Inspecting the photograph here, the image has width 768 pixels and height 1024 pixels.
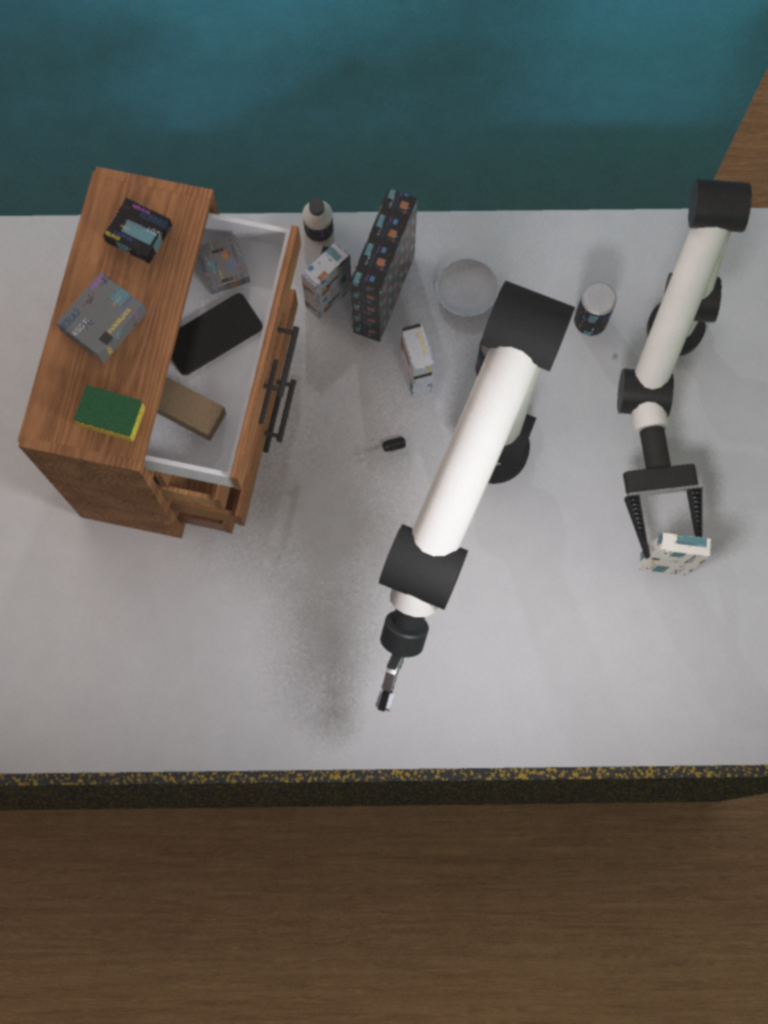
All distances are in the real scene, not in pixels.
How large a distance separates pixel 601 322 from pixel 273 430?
0.656 m

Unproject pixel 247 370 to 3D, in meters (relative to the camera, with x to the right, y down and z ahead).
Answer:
(-0.226, -0.234, 2.445)

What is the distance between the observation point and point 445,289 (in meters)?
2.898

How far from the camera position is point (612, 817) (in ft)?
11.797

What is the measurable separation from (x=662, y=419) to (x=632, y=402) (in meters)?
0.063

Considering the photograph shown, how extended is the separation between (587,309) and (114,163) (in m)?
1.303

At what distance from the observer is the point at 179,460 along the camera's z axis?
2409mm

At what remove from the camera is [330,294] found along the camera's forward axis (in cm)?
283.1

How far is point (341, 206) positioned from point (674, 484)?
139.6 cm

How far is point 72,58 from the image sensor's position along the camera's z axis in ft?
9.876

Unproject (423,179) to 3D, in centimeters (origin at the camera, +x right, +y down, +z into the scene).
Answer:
(9.5, -80.2, 356.4)

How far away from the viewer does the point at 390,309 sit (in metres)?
2.858

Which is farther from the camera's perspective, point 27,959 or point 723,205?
point 27,959

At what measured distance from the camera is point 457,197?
12.019 feet

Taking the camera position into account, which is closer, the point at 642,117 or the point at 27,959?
the point at 642,117

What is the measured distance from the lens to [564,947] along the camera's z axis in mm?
3526

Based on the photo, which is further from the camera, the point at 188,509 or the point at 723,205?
the point at 188,509
